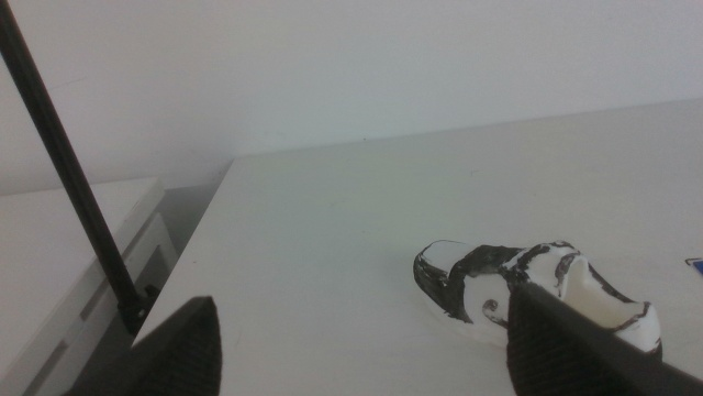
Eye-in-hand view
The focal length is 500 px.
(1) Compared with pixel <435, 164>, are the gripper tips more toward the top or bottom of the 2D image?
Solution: bottom
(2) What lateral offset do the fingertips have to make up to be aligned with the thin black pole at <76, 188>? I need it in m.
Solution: 0.242 m left
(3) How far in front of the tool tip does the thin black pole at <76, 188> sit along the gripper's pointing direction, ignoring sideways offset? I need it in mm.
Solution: 310 mm
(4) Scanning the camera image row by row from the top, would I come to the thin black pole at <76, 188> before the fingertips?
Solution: yes
